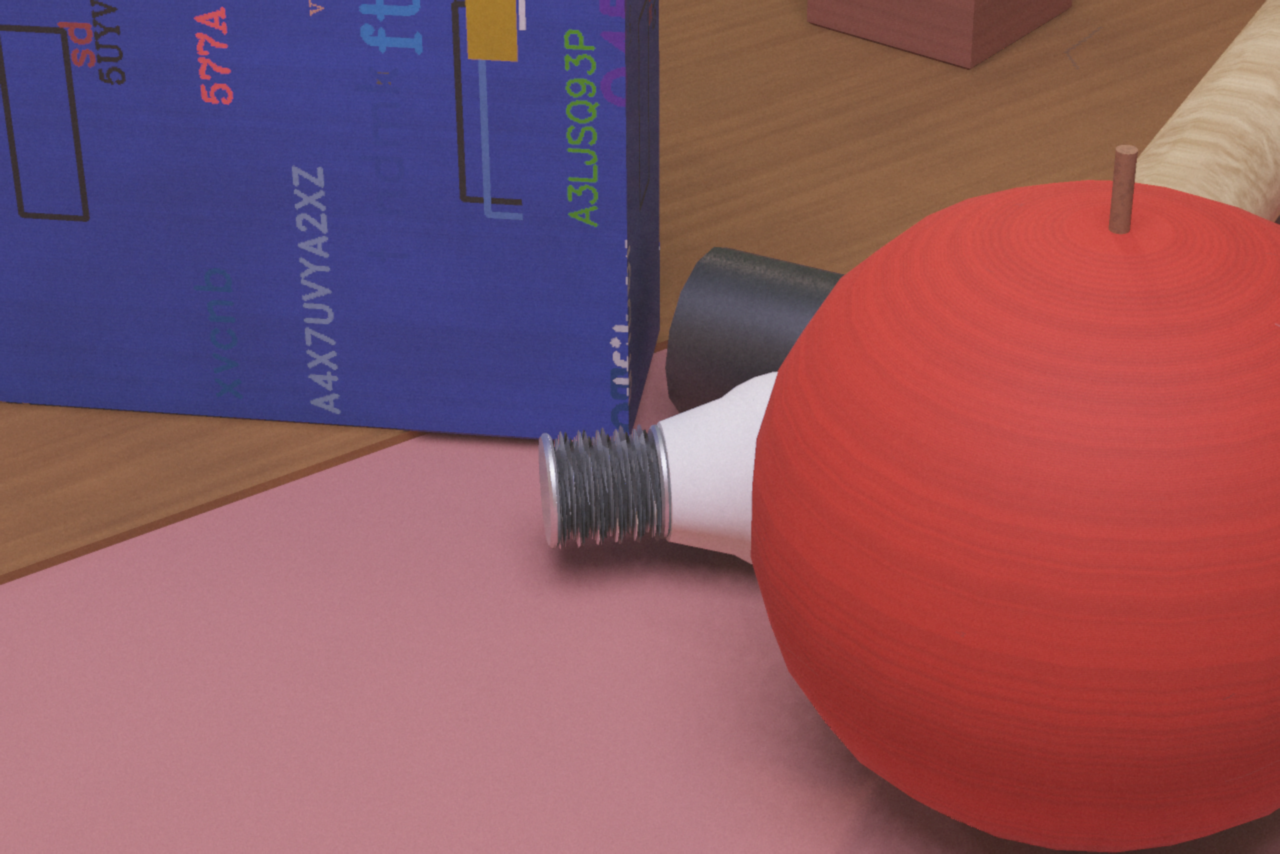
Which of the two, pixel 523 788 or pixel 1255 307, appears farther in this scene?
pixel 523 788

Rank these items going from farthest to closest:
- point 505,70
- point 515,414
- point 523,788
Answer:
point 515,414
point 505,70
point 523,788

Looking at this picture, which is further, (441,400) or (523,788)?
(441,400)

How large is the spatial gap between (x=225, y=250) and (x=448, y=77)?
47mm

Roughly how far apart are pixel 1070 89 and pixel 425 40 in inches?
7.23

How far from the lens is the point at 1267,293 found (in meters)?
0.31

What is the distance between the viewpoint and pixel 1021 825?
0.32m

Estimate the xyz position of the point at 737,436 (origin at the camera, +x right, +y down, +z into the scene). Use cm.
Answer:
(1.4, 0.1, 38.2)

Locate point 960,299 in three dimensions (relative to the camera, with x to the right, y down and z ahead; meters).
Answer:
(0.036, -0.015, 0.313)

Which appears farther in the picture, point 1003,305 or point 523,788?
point 523,788

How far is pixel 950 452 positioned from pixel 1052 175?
0.21 metres

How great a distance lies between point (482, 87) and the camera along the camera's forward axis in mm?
394

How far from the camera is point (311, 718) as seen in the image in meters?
0.37

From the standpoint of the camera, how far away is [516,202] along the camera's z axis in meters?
0.40

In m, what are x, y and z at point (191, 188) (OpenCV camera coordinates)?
(-0.067, -0.036, 0.409)

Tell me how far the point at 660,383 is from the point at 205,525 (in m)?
0.08

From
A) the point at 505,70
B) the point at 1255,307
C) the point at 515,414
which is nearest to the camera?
the point at 1255,307

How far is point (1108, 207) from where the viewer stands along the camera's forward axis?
32.3 centimetres

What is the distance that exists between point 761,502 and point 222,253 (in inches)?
4.72

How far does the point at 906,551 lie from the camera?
305mm

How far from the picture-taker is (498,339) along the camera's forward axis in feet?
1.36

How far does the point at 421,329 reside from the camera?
1.366ft

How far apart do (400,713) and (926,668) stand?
0.09 meters
